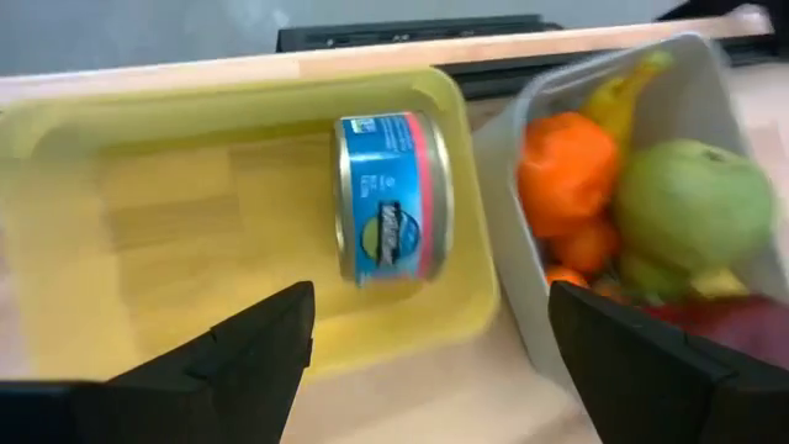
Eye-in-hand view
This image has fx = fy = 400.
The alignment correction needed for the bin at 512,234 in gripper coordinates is 53 mm right and 25 mm down.
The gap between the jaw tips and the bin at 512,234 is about 124 mm.
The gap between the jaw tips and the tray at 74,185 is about 190 mm.
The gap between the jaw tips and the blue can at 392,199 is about 56 mm.
